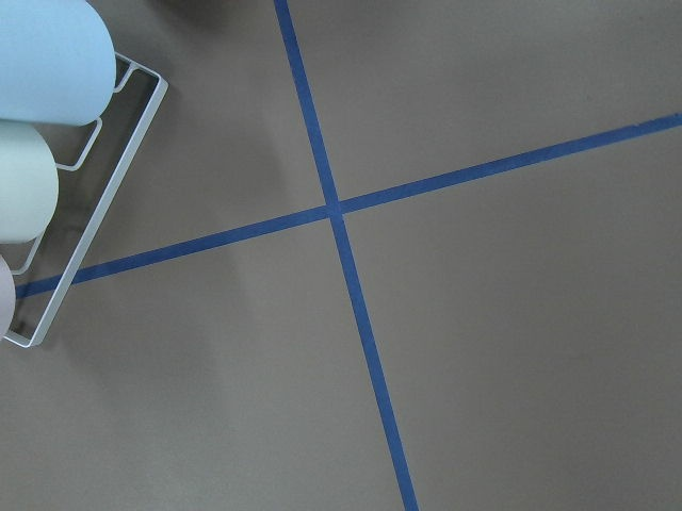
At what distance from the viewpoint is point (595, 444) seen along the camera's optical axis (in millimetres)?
369

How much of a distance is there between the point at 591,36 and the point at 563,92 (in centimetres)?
4.7

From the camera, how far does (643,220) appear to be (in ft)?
1.207

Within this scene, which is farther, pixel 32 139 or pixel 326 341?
pixel 326 341

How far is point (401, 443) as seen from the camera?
1.224ft

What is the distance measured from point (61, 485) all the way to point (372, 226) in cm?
31.2

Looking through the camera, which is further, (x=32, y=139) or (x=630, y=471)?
(x=630, y=471)

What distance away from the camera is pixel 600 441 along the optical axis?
1.209 ft

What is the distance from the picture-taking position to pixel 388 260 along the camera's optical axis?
0.374 meters

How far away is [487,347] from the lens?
37.1cm

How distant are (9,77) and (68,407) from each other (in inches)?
9.79

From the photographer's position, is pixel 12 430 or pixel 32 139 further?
pixel 12 430

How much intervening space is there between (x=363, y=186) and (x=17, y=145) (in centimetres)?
22.1

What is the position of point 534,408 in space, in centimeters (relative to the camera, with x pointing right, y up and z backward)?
(14.4, -11.2, -37.0)

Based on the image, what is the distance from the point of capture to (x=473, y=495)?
0.371 metres

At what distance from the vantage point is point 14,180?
0.269 m

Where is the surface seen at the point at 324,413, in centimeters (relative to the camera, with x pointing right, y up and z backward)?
(-1.3, -11.7, -37.5)

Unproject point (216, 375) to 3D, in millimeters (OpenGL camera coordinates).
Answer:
(-95, -89, -377)

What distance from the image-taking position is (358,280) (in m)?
0.374

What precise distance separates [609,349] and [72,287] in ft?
1.339

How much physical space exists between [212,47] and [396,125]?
0.153m
